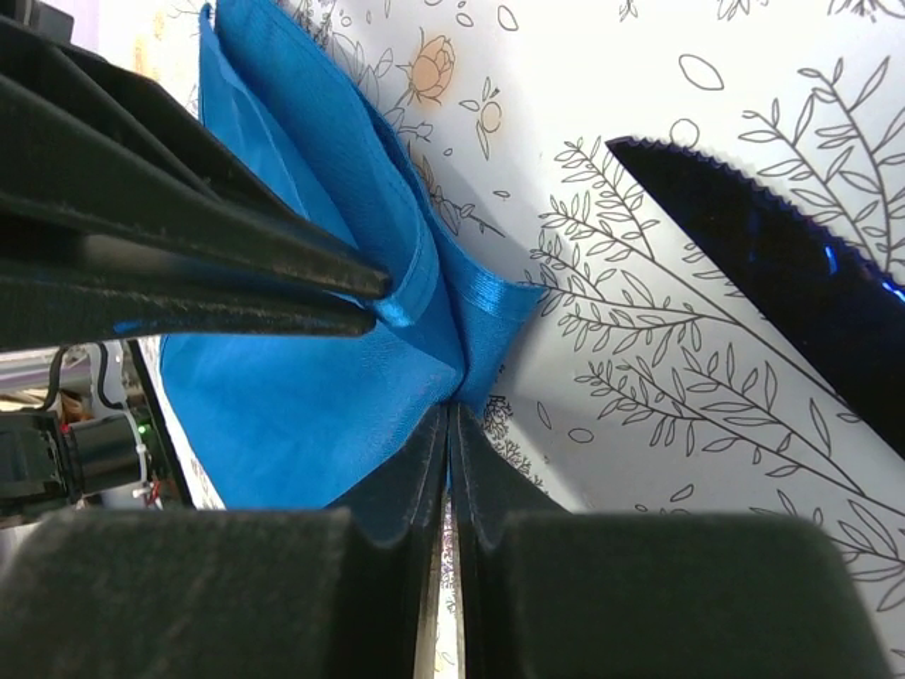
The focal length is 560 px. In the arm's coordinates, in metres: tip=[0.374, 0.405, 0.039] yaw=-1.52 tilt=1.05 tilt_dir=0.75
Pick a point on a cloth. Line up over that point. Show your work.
Cloth: pixel (290, 418)
Spot straight below the gripper: (447, 417)
Gap right in the image ≈ -0.135 m
Gap up in the image ≈ -0.033 m
Image right, in the arm's axes = (cos(yaw), sin(yaw)) = (cos(-1.52), sin(-1.52)) = (0.051, -0.999)
Image up, in the arm's axes = (-sin(yaw), cos(yaw)) = (0.999, 0.051)
Move = gap right * image right + gap up * image up = -0.135 * (0.051, -0.999) + (-0.033) * (0.999, 0.051) = (-0.040, 0.133) m
New position = tip + move = (0.374, 0.405) + (-0.040, 0.133) = (0.334, 0.538) m
Distance to move = sqrt((-0.040)^2 + 0.133^2) = 0.139 m
Lined up before the move (within 0.02 m)? 0.139 >= 0.02, so no
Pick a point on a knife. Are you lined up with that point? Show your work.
Knife: pixel (825, 296)
Spot straight below the gripper: (447, 417)
Gap right in the image ≈ 0.081 m
Gap up in the image ≈ 0.035 m
Image right, in the arm's axes = (cos(yaw), sin(yaw)) = (cos(-1.52), sin(-1.52)) = (0.051, -0.999)
Image up, in the arm's axes = (-sin(yaw), cos(yaw)) = (0.999, 0.051)
Move = gap right * image right + gap up * image up = 0.081 * (0.051, -0.999) + 0.035 * (0.999, 0.051) = (0.039, -0.079) m
New position = tip + move = (0.374, 0.405) + (0.039, -0.079) = (0.413, 0.326) m
Distance to move = sqrt(0.039^2 + (-0.079)^2) = 0.088 m
Lined up (within 0.02 m)? 0.088 >= 0.02, so no
